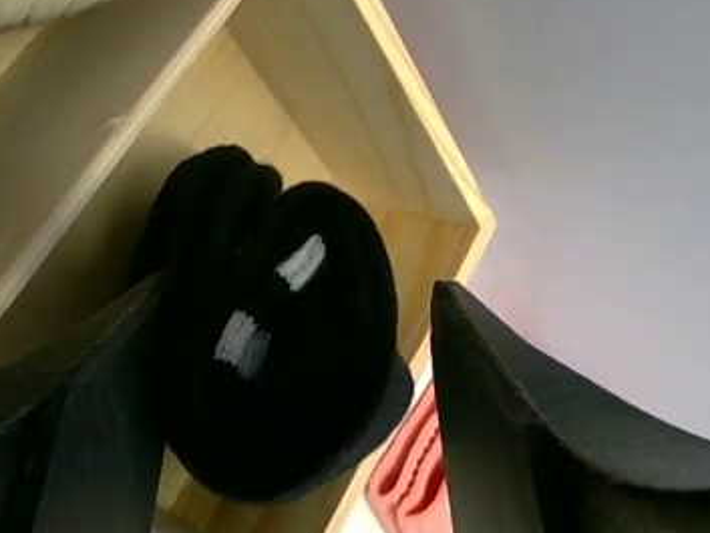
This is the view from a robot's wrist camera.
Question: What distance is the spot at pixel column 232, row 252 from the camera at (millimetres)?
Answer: About 145 mm from the camera.

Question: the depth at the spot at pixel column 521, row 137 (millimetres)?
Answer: Approximately 202 mm.

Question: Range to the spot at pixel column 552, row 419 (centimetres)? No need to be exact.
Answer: It's roughly 8 cm from the lens.

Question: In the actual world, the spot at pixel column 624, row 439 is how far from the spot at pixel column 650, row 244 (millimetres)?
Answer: I get 147 mm.

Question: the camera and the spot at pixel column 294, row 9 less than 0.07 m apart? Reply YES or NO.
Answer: NO

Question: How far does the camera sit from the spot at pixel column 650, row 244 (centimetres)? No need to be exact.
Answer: Somewhere near 21 cm.

